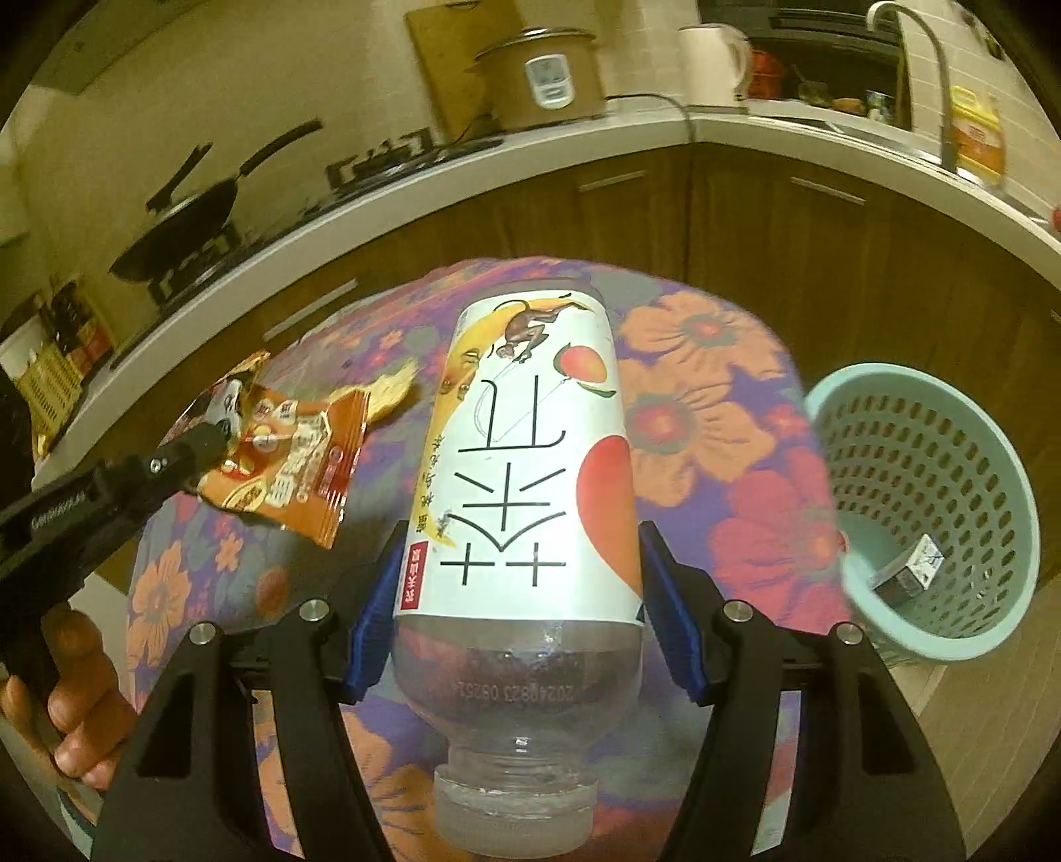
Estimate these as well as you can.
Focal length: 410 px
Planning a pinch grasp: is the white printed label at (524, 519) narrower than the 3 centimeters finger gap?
nope
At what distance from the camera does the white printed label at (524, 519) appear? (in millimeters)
87 millimeters
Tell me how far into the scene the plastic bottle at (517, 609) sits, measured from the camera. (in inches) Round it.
3 inches
